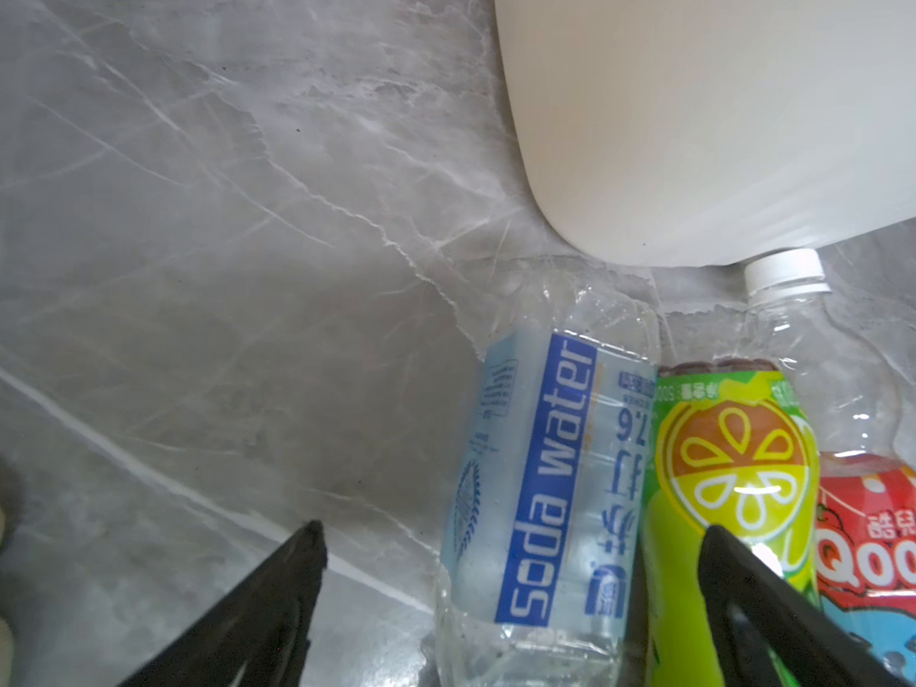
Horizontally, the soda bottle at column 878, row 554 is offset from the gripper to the right.
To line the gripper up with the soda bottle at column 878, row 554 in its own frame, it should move 13.3 centimeters to the right and 4.6 centimeters down.
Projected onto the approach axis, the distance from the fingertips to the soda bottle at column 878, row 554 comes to 3.1 centimeters.
